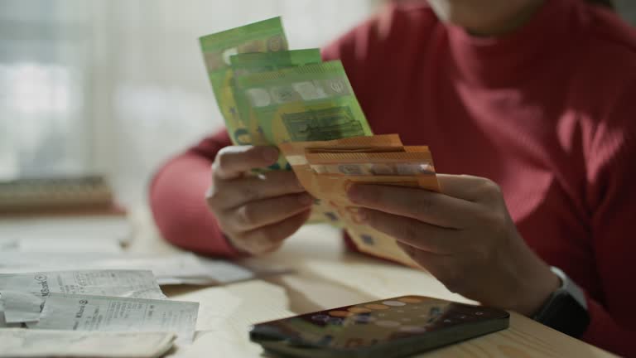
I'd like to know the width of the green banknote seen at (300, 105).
Around 7.8 cm
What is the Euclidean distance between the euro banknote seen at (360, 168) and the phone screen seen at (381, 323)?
Around 9.9 cm
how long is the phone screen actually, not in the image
Around 14.0 cm
